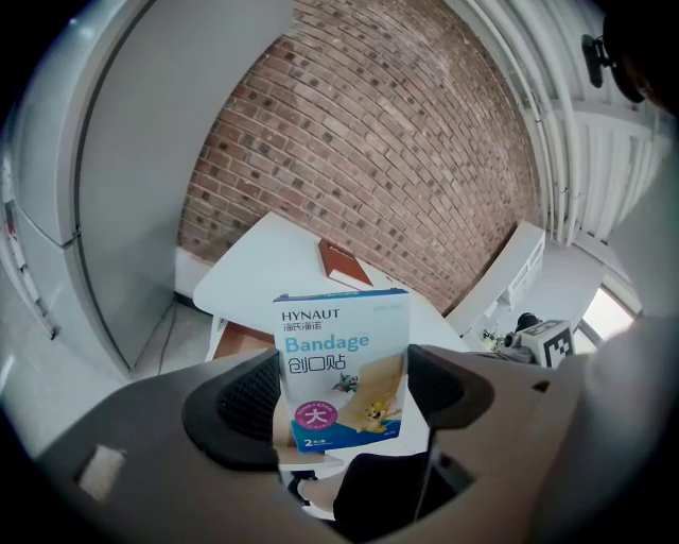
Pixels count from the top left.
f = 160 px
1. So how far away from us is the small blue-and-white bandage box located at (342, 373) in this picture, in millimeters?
approx. 96 millimeters
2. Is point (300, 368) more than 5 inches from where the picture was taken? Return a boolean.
false
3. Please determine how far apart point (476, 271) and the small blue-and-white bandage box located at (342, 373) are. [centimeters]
approx. 178 centimeters
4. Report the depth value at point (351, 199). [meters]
approx. 0.74 meters
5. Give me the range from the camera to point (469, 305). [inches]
approx. 50 inches
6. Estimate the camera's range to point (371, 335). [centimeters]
approx. 10 centimeters
